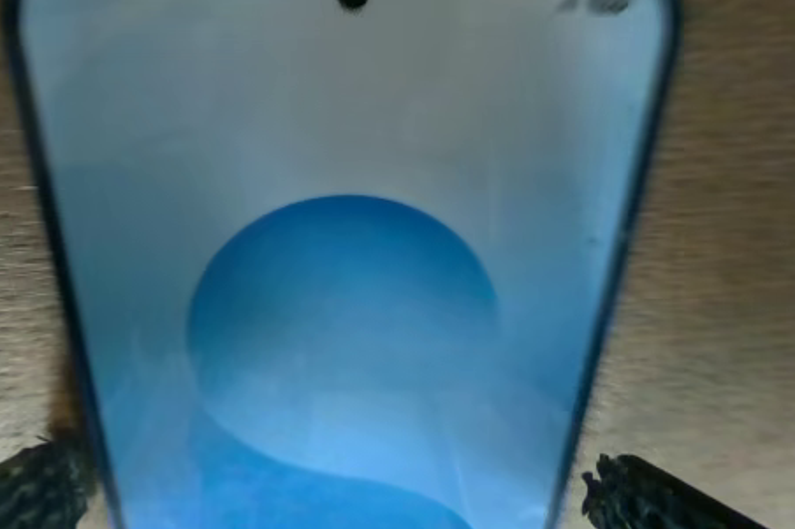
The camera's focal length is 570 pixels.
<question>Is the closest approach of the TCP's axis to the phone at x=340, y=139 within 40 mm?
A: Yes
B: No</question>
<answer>B: No</answer>
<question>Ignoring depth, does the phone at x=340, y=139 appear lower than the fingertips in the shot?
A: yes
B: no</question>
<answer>B: no</answer>
